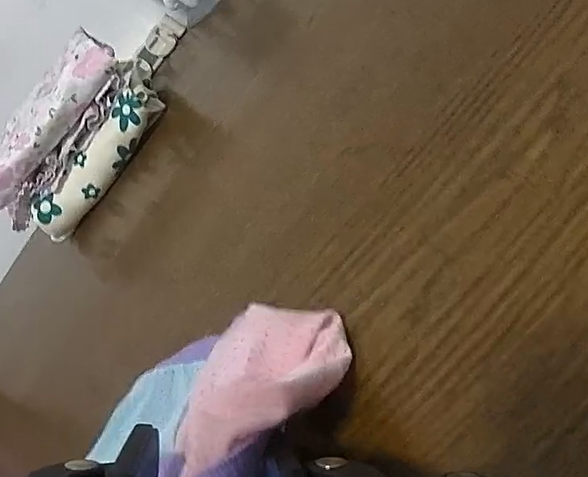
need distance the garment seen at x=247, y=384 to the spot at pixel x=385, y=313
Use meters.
~0.05m
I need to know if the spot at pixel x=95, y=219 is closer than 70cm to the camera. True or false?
True
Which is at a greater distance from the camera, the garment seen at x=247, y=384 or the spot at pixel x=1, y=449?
The spot at pixel x=1, y=449
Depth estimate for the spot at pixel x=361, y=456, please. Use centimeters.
~15cm
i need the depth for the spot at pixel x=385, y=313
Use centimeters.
~17cm
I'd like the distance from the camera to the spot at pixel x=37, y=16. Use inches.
~25in
